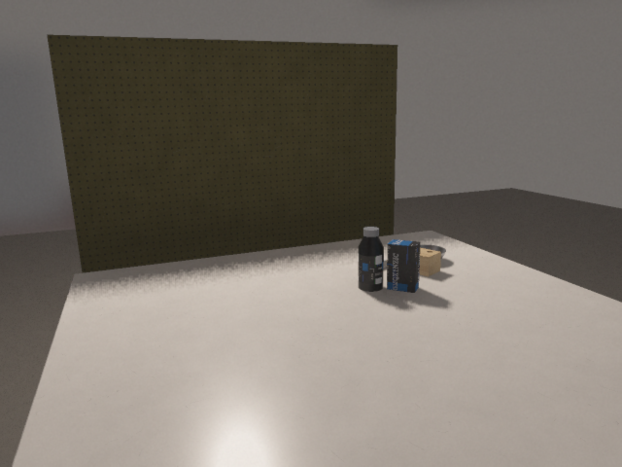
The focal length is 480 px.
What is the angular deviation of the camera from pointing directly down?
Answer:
76 degrees.
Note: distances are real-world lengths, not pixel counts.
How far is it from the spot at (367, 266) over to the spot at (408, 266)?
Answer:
3 in.
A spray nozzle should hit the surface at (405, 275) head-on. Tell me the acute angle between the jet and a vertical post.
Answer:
90 degrees.
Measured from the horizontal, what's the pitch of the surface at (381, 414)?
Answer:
0 degrees.
